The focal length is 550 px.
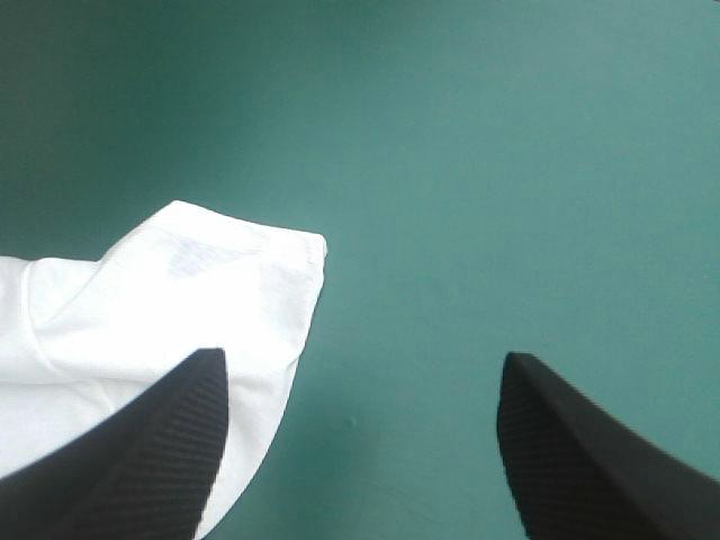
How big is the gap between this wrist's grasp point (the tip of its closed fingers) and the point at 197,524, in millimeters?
41

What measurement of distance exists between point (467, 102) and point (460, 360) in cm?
18.6

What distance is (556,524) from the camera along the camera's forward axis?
0.093 m

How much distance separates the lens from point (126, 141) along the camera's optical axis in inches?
14.86

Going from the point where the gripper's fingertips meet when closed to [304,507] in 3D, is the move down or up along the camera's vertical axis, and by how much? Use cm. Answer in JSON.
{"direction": "down", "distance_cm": 12.2}

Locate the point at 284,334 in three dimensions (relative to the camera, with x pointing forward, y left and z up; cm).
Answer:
(34.9, 4.7, -5.7)

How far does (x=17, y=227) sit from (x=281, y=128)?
0.180 metres

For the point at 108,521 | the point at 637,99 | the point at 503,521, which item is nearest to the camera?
the point at 108,521

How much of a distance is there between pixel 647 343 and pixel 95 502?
0.379 m

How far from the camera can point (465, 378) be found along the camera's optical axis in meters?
0.355

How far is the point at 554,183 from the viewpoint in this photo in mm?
396

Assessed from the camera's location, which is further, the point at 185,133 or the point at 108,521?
the point at 185,133

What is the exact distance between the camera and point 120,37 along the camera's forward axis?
399 millimetres

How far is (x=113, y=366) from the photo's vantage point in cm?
32.0

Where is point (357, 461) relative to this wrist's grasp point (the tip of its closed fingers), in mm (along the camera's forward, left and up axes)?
(214, 2, -99)

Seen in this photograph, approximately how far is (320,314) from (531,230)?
0.157m

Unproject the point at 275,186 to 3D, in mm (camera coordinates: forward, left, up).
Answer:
(378, 57, 39)

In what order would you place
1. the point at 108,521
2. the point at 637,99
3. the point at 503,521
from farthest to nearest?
the point at 637,99 → the point at 503,521 → the point at 108,521

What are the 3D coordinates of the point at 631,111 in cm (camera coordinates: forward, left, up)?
(41.8, -20.3, 9.8)

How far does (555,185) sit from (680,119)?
0.115 metres

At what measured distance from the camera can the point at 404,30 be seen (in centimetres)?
42.1

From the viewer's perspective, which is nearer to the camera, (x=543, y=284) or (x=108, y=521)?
(x=108, y=521)

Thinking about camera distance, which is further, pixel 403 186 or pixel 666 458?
pixel 403 186

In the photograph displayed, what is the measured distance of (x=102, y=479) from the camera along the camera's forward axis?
0.071 meters

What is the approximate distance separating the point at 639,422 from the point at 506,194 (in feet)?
0.557

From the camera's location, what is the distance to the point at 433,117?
15.85 inches

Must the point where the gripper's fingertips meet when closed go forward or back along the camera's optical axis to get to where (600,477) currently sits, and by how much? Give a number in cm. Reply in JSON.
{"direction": "back", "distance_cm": 4.5}
